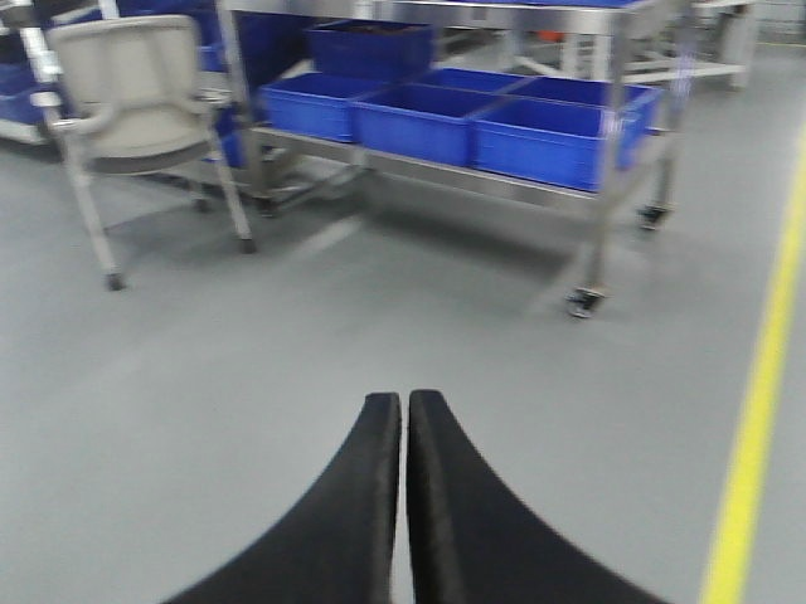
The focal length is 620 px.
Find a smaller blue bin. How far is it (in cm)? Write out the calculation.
Pixel: (446, 78)
Opposite edges: (424, 75), (515, 84)
Apparent span = sqrt((515 - 424)^2 + (84 - 75)^2) = 91 px
True span: about 38.7 cm
Depth = focal length * true span / apparent span = 620 * 38.7 / 91 = 263.7 cm
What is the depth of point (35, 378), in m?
1.759
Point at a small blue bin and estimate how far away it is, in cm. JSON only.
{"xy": [412, 120], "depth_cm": 204.7}
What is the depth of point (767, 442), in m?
1.466
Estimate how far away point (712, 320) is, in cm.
190.4
